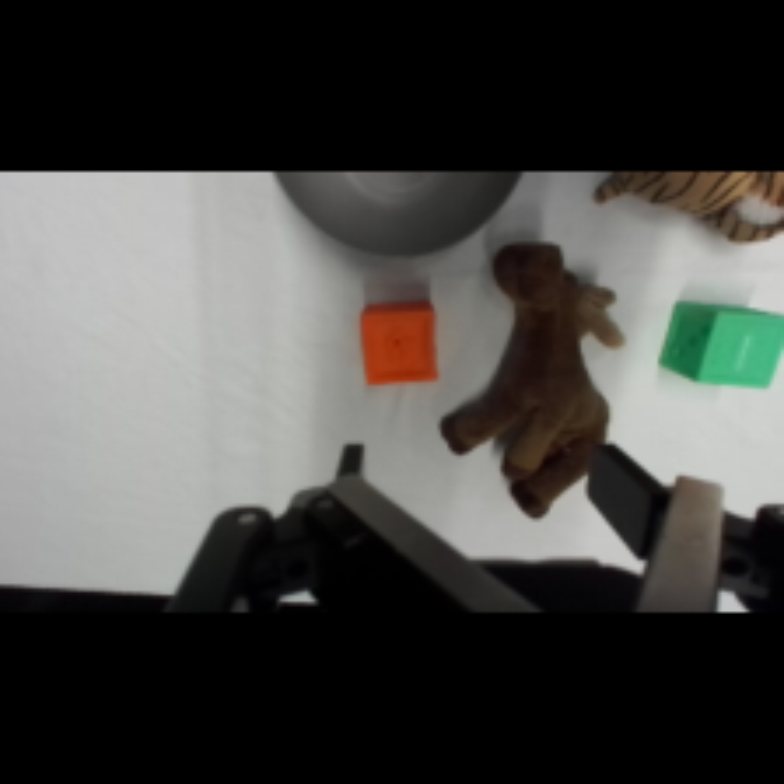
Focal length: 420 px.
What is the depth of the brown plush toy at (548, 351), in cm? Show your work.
True span ≈ 16.6 cm
Edges: (508, 478), (572, 278)
Apparent span = √((572 - 508)² + (478 - 278)²) = 210 px
Distance = focal length × true span / apparent span = 420 × 16.6 / 210 = 33.2 cm
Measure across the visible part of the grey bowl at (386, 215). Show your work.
True span ≈ 12.8 cm
Edges: (302, 213), (495, 213)
Apparent span = 495 - 302 = 193 px
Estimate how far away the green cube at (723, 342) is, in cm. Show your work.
True span ≈ 5.5 cm
Edges: (718, 381), (728, 308)
Apparent span = √((728 - 718)² + (381 - 308)²) = 74 px
Distance = focal length × true span / apparent span = 420 × 5.5 / 74 = 31.2 cm
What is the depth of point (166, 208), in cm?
33.6
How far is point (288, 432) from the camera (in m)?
0.40
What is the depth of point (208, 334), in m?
0.37
